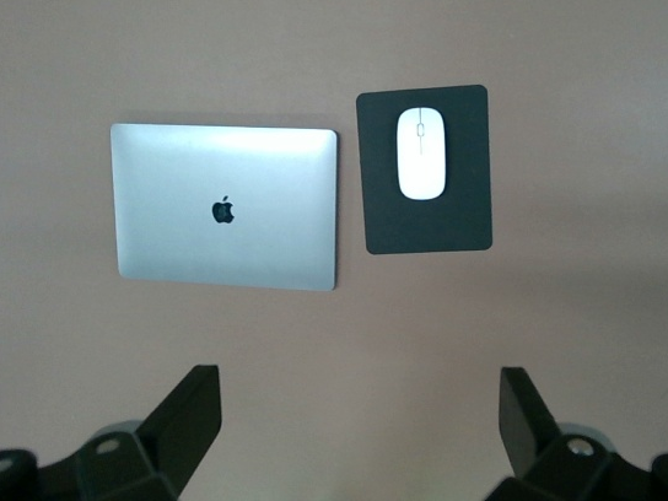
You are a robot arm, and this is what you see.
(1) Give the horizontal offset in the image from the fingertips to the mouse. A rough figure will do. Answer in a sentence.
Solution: The left-right offset of the mouse with respect to the end effector is 5 centimeters to the right.
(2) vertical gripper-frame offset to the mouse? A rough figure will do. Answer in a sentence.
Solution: In the gripper's frame, the mouse sits relative to its pointing line, up or down, at 13 centimeters up.
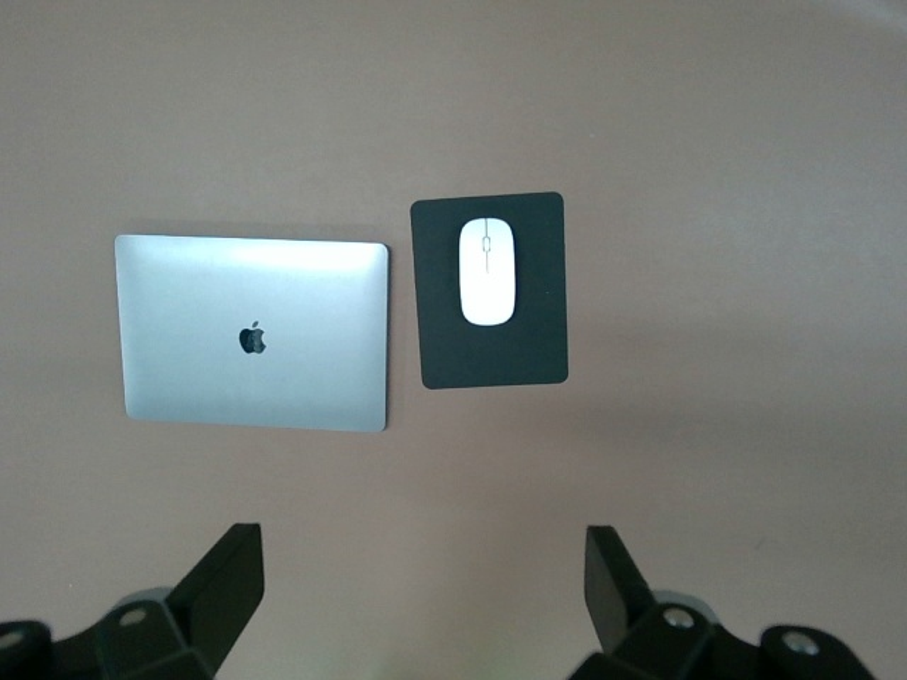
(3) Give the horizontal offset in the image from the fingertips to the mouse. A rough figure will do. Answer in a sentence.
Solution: The left-right offset of the mouse with respect to the end effector is 4 centimeters to the right.
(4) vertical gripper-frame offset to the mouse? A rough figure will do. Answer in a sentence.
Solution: In the gripper's frame, the mouse sits relative to its pointing line, up or down, at 14 centimeters up.
